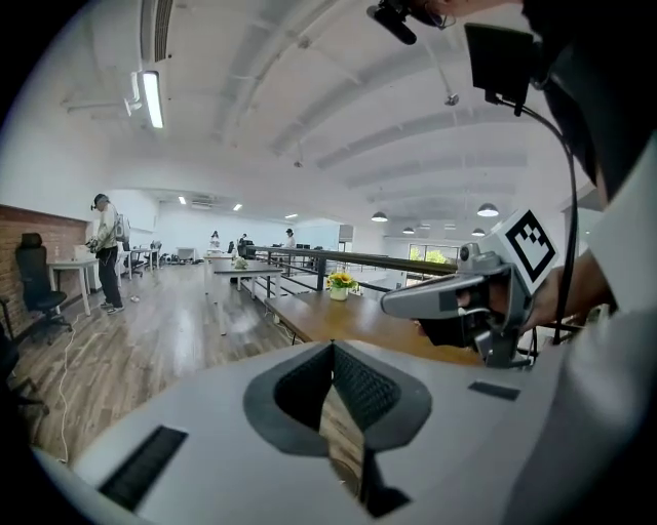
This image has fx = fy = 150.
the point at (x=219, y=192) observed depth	9.6 ft.
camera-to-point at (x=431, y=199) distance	15.3 ft.
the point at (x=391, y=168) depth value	12.9 ft.
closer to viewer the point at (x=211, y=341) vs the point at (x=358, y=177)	The point at (x=211, y=341).
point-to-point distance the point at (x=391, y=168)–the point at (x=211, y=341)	17.9 ft.
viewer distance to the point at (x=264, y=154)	11.1 ft.
